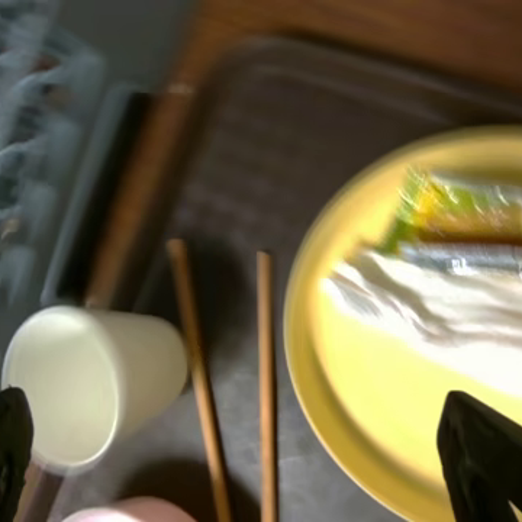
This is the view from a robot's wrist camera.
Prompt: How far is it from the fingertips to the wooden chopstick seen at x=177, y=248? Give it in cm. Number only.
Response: 21.0

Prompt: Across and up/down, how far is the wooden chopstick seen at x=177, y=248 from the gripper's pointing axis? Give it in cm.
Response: left: 3.4 / down: 4.7

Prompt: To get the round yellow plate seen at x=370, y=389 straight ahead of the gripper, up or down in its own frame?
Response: down

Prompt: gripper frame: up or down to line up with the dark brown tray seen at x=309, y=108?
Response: up

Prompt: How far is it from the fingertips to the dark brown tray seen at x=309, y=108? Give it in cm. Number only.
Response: 21.7

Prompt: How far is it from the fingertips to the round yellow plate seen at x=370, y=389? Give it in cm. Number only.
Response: 17.3

